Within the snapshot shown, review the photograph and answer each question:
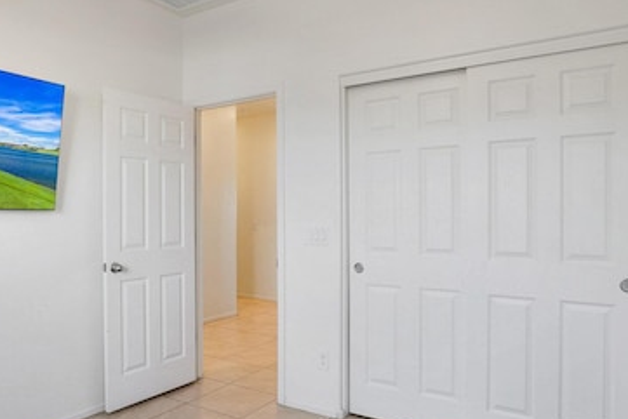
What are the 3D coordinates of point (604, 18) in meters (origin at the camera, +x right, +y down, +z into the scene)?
(1.37, -0.90, 2.40)

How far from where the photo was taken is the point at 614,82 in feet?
7.92

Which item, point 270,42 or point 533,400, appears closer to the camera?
point 533,400

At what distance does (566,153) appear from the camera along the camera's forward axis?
8.16ft

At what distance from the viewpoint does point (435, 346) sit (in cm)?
280

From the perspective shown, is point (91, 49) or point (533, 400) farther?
point (91, 49)

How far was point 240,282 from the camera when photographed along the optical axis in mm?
7376

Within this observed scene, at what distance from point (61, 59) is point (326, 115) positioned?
171 cm

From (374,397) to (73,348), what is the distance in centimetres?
196

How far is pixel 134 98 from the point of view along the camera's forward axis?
3138mm

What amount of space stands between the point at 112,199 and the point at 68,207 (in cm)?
27

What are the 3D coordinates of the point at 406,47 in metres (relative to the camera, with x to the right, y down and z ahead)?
(0.53, -0.94, 2.85)

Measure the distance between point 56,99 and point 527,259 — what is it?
2.84 metres

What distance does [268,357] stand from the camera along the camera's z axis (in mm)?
4270

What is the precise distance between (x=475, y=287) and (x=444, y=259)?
0.23 meters

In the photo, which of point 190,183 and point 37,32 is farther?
point 190,183

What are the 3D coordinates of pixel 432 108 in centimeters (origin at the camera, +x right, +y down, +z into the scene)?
(68, -59, 285)

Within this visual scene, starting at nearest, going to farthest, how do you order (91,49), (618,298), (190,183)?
(618,298), (91,49), (190,183)

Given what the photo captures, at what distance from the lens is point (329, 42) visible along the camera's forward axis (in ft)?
10.1

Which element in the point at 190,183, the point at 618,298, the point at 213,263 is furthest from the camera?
the point at 213,263

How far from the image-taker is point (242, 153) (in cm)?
741

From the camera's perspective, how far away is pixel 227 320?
5.78 meters

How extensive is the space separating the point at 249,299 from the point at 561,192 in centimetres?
543
